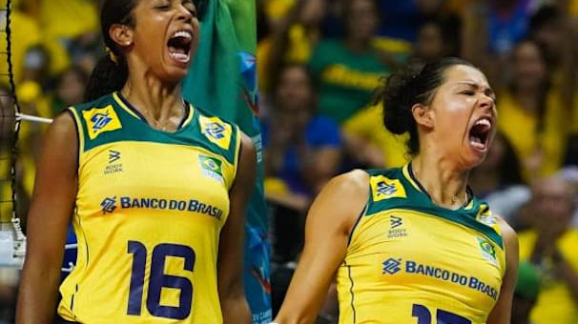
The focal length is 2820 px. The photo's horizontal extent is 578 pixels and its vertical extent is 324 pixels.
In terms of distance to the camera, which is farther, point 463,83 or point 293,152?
point 293,152

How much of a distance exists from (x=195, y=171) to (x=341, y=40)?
1249cm

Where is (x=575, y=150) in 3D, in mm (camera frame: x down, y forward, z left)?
(-80, 19018, -1932)

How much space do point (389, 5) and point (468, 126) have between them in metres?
12.9

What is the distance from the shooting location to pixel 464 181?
858 cm

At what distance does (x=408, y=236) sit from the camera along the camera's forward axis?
7980 mm

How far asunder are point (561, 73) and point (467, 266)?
38.7 feet

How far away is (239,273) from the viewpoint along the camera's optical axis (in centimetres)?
840

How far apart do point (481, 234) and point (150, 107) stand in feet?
3.43

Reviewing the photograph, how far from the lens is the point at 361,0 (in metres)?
19.9

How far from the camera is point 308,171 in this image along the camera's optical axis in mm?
18594

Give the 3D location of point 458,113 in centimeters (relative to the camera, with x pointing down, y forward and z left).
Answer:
(-14, 844, -51)

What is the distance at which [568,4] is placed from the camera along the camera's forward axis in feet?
67.0

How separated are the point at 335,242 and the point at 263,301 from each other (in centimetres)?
212

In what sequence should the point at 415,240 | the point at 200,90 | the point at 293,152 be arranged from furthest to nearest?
the point at 293,152 > the point at 200,90 > the point at 415,240

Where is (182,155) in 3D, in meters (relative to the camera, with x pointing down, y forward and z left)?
(-0.02, 8.05, 0.30)

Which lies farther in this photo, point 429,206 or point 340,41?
point 340,41

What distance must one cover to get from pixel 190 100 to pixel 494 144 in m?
8.52

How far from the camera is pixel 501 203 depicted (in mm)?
17942

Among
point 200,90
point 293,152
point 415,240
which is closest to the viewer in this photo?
point 415,240

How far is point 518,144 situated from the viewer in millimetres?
19256

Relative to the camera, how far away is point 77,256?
804 centimetres
